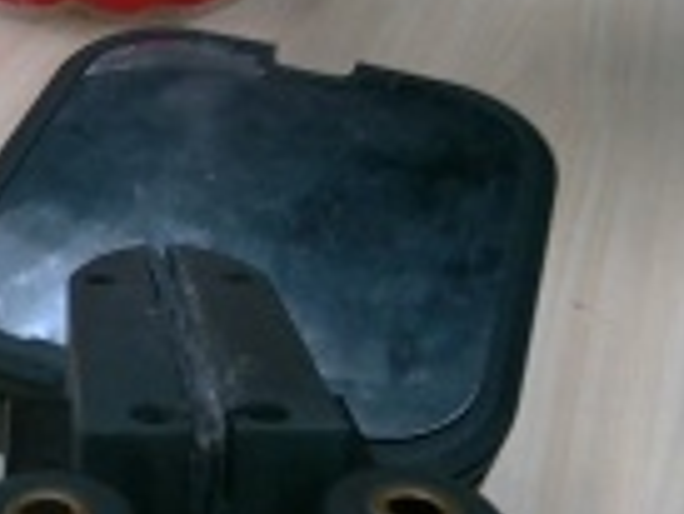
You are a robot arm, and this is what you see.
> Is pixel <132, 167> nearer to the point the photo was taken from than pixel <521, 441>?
Yes.
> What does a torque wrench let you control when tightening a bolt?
It lets you control how much turning force is applied to the bolt.
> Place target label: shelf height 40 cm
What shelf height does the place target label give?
40 cm
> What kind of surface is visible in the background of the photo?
It is a pale surface with a light wood-grain look.
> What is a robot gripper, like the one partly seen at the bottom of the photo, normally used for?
It is used for grasping, holding and moving objects.
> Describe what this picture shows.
A dark, shiny, flat object with rounded corners and a black rim sits behind a dark gripper part, with a pale wood-look surface around it and a bit of something red at the top.
